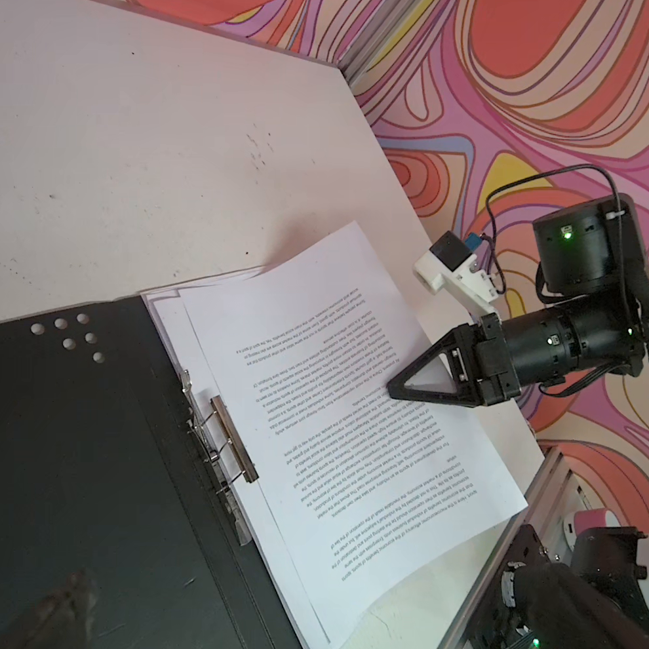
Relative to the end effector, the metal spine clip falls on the left.
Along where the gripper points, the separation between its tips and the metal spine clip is 23.1 centimeters.
